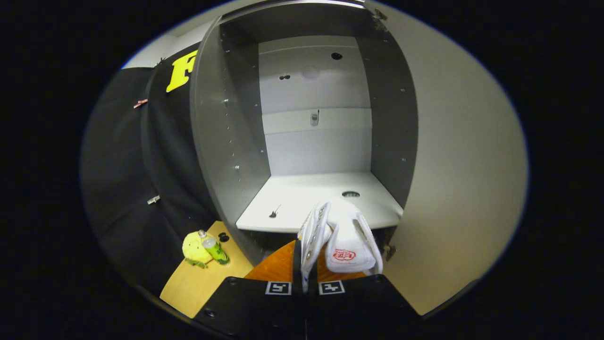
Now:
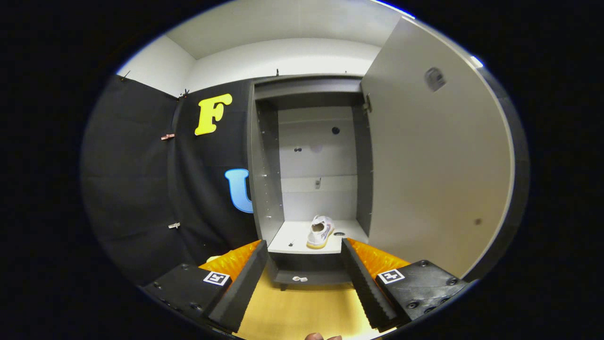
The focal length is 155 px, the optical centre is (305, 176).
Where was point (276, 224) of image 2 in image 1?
[254, 180]
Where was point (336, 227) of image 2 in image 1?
[344, 184]
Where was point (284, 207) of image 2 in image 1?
[268, 153]
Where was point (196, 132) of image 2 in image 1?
[167, 89]
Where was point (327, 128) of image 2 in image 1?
[325, 54]
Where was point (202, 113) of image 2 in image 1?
[175, 70]
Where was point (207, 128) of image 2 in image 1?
[179, 81]
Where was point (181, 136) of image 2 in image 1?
[154, 99]
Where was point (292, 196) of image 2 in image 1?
[279, 138]
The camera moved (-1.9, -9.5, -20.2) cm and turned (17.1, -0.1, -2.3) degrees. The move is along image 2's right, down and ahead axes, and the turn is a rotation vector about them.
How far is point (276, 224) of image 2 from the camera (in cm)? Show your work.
Match in image 1: (254, 180)
Lens distortion: too large to triangulate
Estimated depth ~ 57.4 cm
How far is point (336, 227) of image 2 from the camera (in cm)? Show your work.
Match in image 1: (344, 184)
Lens distortion: too large to triangulate
Estimated depth ~ 61.4 cm
